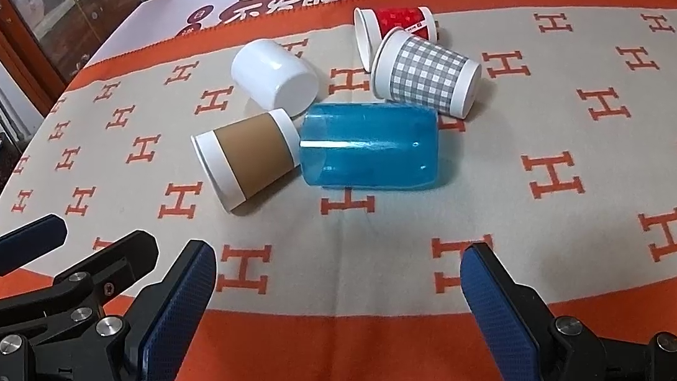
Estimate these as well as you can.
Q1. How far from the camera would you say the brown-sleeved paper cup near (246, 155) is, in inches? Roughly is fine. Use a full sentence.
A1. Relative to the camera, the brown-sleeved paper cup near (246, 155) sits at a depth of 12 in.

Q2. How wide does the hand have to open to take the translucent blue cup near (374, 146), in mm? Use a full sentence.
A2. To grasp the translucent blue cup near (374, 146), the gripper must open about 67 mm.

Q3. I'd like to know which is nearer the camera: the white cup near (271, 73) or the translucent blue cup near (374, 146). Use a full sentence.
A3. Of the two, the white cup near (271, 73) and the translucent blue cup near (374, 146), the one nearest the camera is the translucent blue cup.

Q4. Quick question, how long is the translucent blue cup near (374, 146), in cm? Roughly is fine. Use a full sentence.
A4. Tip to tip, the translucent blue cup near (374, 146) measures about 10 cm.

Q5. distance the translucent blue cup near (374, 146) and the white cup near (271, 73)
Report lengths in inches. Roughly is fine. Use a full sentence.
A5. The actual distance between the translucent blue cup near (374, 146) and the white cup near (271, 73) is close to 6 in.

